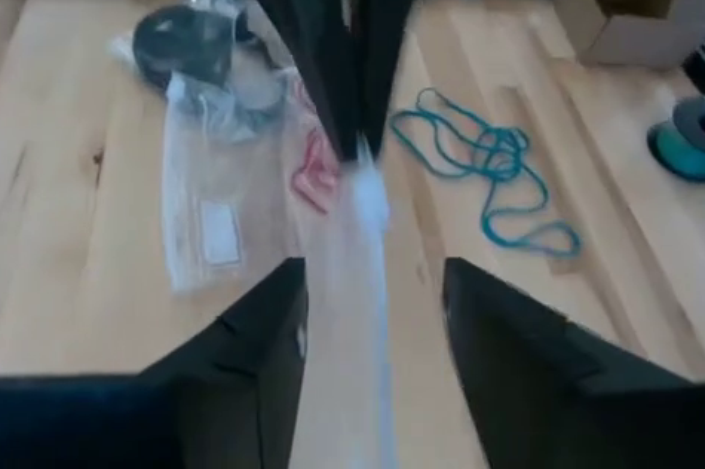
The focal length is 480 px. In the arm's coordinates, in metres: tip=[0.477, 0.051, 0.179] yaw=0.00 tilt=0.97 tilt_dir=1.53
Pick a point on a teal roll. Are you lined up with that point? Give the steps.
Teal roll: at (695, 137)
Going straight down, the gripper lands at: (335, 432)
Gap right in the picture ≈ 0.284 m
Gap up in the picture ≈ 0.214 m
Picture right, in the arm's axes = (cos(yaw), sin(yaw)) = (cos(0.00), sin(0.00)) = (1.000, 0.000)
Picture up, in the arm's axes = (-sin(yaw), cos(yaw)) = (0.000, 1.000)
Move = gap right × picture right + gap up × picture up = 0.284 × (1.000, 0.000) + 0.214 × (0.000, 1.000) = (0.284, 0.214) m
Target = tip + move = (0.477, 0.051) + (0.284, 0.214) = (0.761, 0.265) m
Length of the move = √(0.284² + 0.214²) = 0.356 m
Lined up (within 0.02 m)? 0.356 ≥ 0.02, so no
